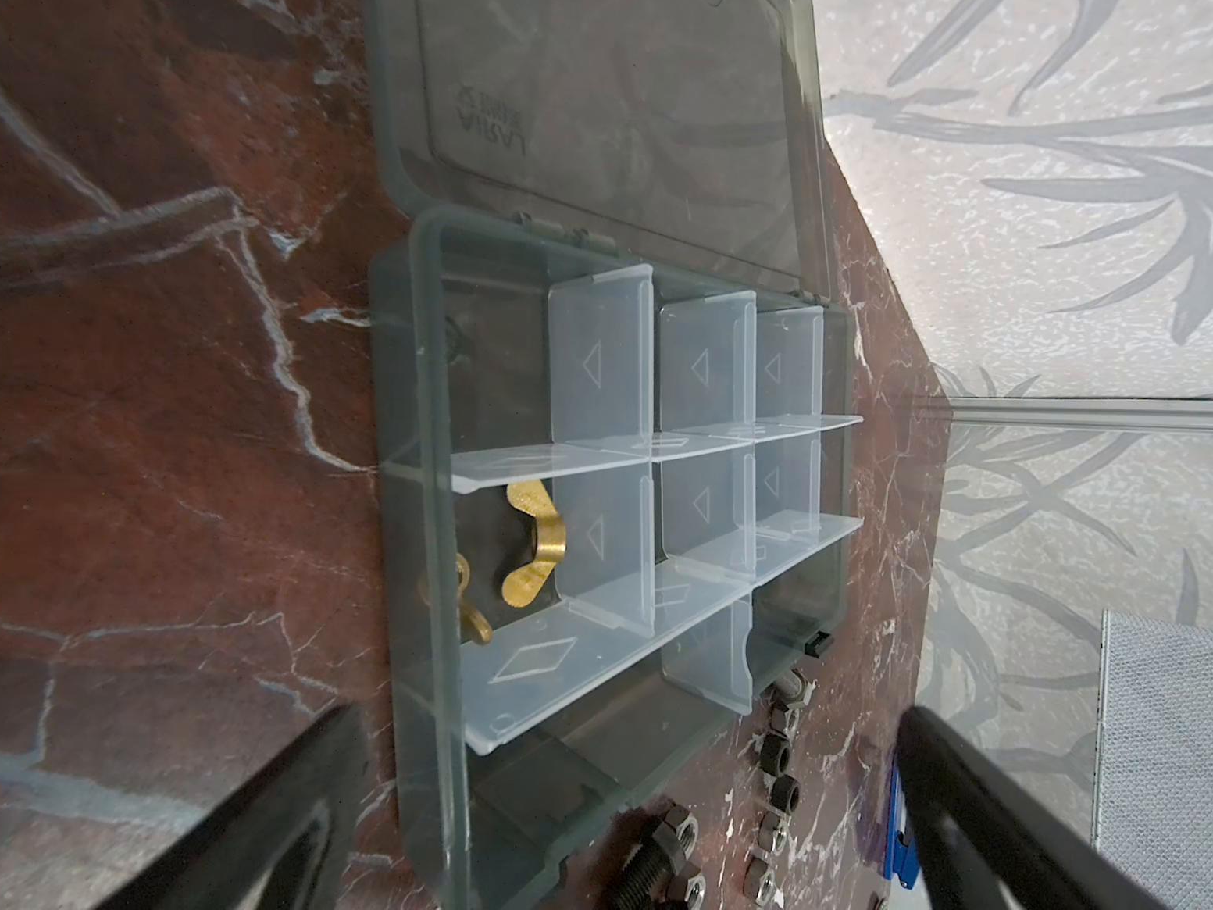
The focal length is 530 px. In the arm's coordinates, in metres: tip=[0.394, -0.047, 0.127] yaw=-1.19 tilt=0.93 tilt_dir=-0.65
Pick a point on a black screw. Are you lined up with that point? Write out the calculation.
Black screw: pixel (643, 866)
Where the gripper would land, going straight down: (427, 635)
Gap right in the picture ≈ 0.133 m
Gap up in the picture ≈ -0.162 m
Picture right, in the arm's axes = (cos(yaw), sin(yaw)) = (cos(-1.19), sin(-1.19)) = (0.372, -0.928)
Picture up, in the arm's axes = (-sin(yaw), cos(yaw)) = (0.928, 0.372)
Move = gap right · picture right + gap up · picture up = 0.133 · (0.372, -0.928) + (-0.162) · (0.928, 0.372) = (-0.101, -0.184) m
New position = tip + move = (0.394, -0.047) + (-0.101, -0.184) = (0.293, -0.231) m
Distance to move = √((-0.101)² + (-0.184)²) = 0.210 m
Lined up (within 0.02 m)? 0.210 ≥ 0.02, so no
